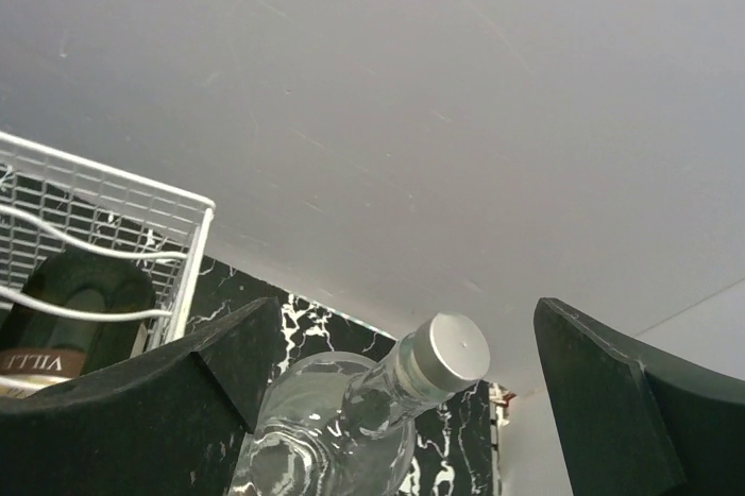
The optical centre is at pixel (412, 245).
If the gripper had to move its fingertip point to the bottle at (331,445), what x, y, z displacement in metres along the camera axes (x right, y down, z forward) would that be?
(-0.041, 0.086, 0.091)
